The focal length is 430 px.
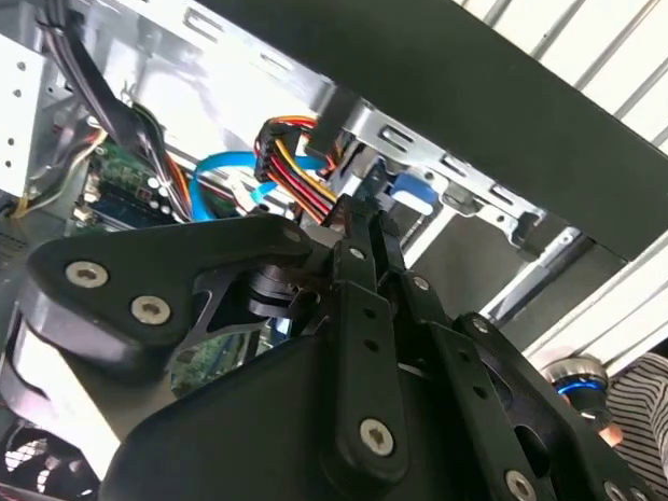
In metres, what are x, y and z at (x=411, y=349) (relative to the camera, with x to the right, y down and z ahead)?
(0.020, 0.026, 0.111)

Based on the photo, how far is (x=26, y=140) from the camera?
0.512 feet

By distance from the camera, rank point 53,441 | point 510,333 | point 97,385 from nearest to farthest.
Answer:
point 97,385, point 510,333, point 53,441

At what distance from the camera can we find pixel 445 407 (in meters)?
0.086

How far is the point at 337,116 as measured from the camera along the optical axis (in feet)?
0.462

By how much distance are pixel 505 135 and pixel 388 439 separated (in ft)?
0.355

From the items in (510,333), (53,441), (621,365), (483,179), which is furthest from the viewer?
(621,365)

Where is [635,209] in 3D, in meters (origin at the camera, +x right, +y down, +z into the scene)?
(0.107, -0.015, 0.151)

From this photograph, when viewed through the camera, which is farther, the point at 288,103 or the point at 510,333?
the point at 288,103

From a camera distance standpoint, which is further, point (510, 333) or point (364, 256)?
point (510, 333)

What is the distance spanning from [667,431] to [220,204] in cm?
71.8

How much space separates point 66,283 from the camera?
6.9cm

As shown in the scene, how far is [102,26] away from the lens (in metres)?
0.227

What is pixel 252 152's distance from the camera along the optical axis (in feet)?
0.650

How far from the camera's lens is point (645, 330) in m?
0.412

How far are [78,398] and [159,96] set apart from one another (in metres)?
0.290

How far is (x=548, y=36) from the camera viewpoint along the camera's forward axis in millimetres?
279

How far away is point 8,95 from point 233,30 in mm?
87

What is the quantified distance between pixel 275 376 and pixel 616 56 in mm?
329

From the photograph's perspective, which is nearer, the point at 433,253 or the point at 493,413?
the point at 493,413

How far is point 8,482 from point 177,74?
12.70 inches

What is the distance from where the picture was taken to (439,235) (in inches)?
12.17

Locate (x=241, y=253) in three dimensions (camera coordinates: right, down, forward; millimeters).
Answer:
(-21, 1, 99)
